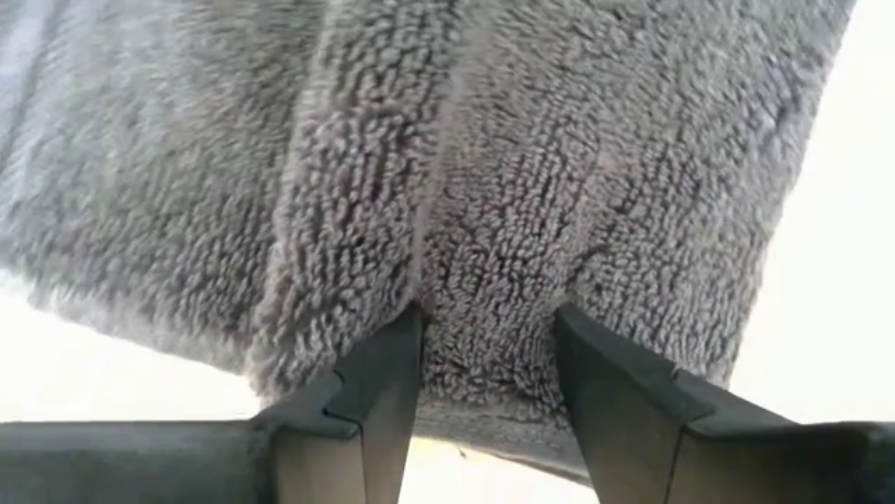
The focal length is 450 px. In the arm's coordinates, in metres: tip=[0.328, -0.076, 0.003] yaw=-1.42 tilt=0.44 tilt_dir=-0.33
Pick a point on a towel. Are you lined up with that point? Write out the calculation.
Towel: pixel (234, 119)
Going straight down, the gripper lands at: (491, 335)
Error right in the picture: about -0.061 m
Error up in the picture: about 0.052 m
Picture right, in the arm's axes = (cos(yaw), sin(yaw)) = (cos(-1.42), sin(-1.42)) = (0.150, -0.989)
Picture up, in the arm's axes = (-sin(yaw), cos(yaw)) = (0.989, 0.150)
Move = error right * picture right + error up * picture up = -0.061 * (0.150, -0.989) + 0.052 * (0.989, 0.150) = (0.042, 0.068) m
Goal = tip + move = (0.328, -0.076) + (0.042, 0.068) = (0.370, -0.008) m
Length of the move = sqrt(0.042^2 + 0.068^2) = 0.080 m
Lined up (within 0.02 m)? 0.080 >= 0.02, so no
